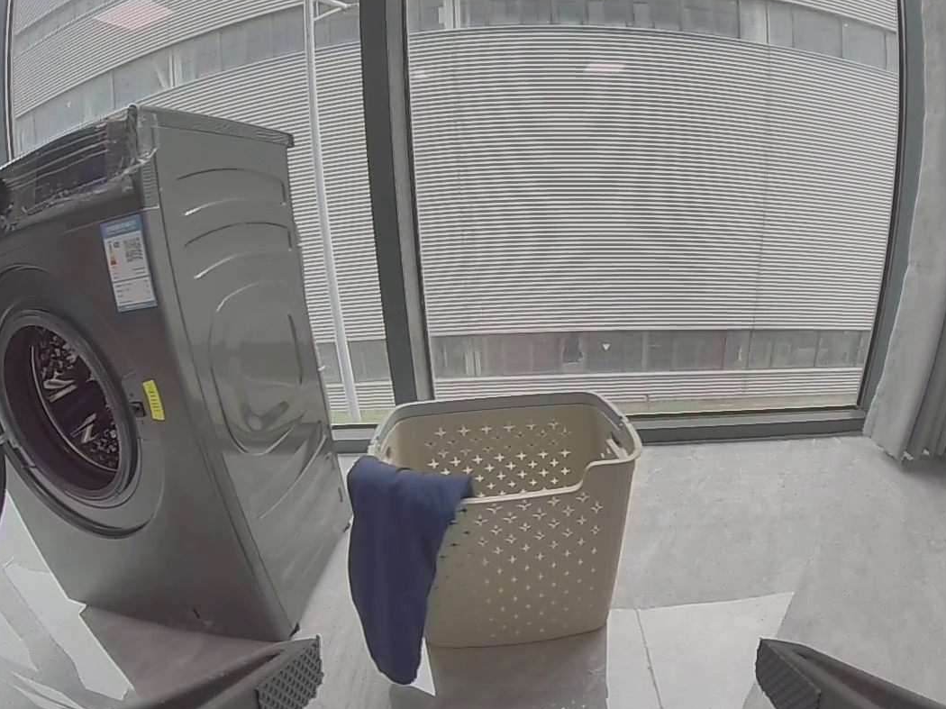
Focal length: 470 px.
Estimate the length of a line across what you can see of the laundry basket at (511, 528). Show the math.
Actual size ≈ 41.3 cm
Opposite edges: (501, 396), (521, 641)
Apparent size = √((521 - 501)² + (641 - 396)²) = 246 px
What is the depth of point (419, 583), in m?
0.566
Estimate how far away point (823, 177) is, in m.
1.115
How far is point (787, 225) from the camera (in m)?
1.176
